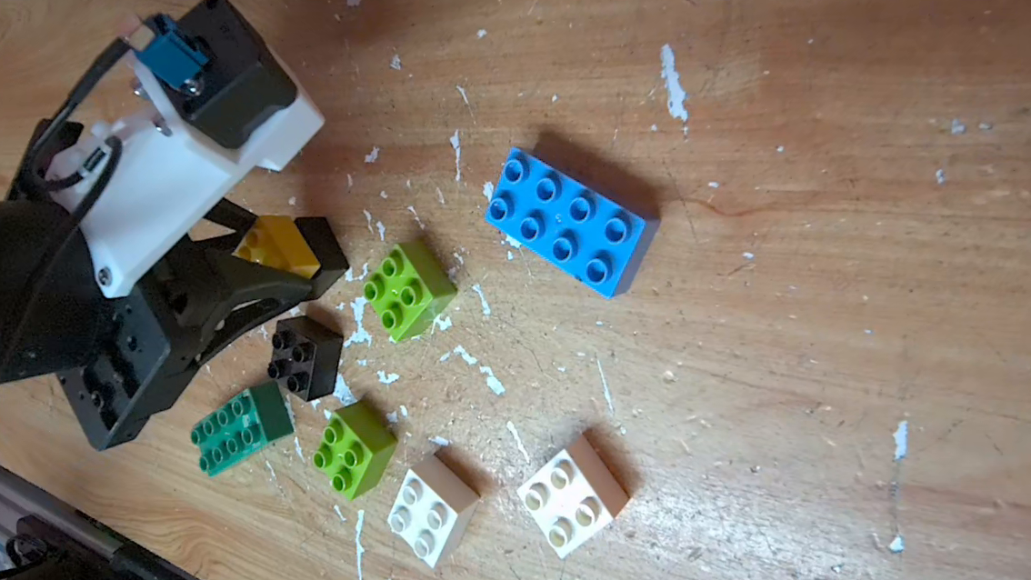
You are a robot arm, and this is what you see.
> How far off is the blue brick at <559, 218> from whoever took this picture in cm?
24.0
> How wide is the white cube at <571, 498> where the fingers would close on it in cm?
3.7
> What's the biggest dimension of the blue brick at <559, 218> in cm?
6.6
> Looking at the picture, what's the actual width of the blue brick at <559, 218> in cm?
3.0
